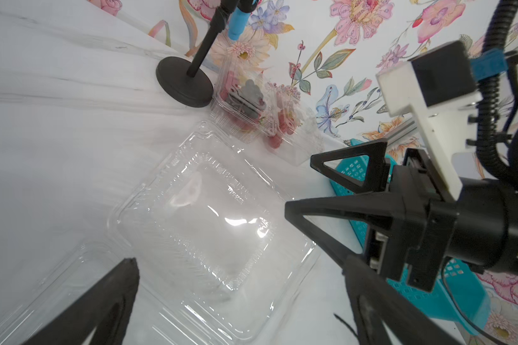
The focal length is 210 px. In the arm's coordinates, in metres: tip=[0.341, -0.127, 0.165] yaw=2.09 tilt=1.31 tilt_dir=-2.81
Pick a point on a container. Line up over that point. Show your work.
Container: pixel (204, 215)
Going straight down, the gripper lands at: (140, 322)
Gap right in the image: about 0.045 m
Gap up in the image: about 0.110 m
Image right, in the arm's axes = (cos(yaw), sin(yaw)) = (cos(2.09), sin(2.09)) = (-0.496, 0.868)
Image up, in the arm's axes = (-sin(yaw), cos(yaw)) = (-0.868, -0.496)
Move = gap right * image right + gap up * image up = 0.045 * (-0.496, 0.868) + 0.110 * (-0.868, -0.496) = (-0.118, -0.015) m
New position = tip + move = (0.341, -0.127) + (-0.118, -0.015) = (0.223, -0.142) m
Distance to move = sqrt((-0.118)^2 + (-0.015)^2) = 0.119 m
Lined up before the move (within 0.02 m)? 0.119 >= 0.02, so no
